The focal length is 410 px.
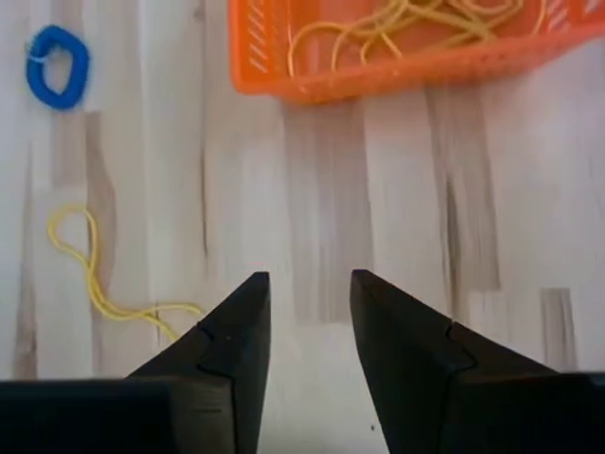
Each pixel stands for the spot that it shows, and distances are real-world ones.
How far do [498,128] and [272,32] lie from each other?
12.5cm

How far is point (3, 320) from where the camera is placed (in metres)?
0.27

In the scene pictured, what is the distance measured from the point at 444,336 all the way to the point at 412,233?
5.73 inches

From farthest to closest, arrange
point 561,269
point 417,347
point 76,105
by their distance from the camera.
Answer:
point 76,105 → point 561,269 → point 417,347

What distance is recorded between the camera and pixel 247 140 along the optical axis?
9.27 inches

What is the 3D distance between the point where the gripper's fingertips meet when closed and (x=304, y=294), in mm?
116

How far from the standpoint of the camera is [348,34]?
0.22 m

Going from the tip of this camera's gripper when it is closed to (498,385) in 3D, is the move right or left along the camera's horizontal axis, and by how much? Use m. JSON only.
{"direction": "right", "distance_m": 0.020}

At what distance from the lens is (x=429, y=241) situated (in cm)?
21.2

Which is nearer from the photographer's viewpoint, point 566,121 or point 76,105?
point 566,121

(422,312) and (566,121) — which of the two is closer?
(422,312)

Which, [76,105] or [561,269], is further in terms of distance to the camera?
[76,105]

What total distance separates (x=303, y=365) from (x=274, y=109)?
143 millimetres

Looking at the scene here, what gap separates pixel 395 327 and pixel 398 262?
14.0 cm

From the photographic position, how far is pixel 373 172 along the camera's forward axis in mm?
219

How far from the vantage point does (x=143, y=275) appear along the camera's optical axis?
0.811 feet

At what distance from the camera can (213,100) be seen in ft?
0.79

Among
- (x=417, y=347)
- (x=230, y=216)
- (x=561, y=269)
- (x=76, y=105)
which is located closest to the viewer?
(x=417, y=347)

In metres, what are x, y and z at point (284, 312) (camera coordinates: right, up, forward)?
(-0.010, -0.047, 0.226)

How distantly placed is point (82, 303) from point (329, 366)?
0.16m

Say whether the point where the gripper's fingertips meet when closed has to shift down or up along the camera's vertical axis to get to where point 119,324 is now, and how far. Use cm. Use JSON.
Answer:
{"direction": "down", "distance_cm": 4.3}

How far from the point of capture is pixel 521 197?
203 mm

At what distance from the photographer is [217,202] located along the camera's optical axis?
238 millimetres

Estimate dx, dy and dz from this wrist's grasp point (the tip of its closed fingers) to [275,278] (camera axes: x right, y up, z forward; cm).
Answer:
(-1.9, -1.0, 11.9)

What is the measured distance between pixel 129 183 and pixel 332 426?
0.19m

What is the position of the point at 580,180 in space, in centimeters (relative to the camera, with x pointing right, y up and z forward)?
(13.0, 2.2, 19.8)

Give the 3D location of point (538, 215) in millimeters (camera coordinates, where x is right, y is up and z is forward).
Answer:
(112, 6, 201)
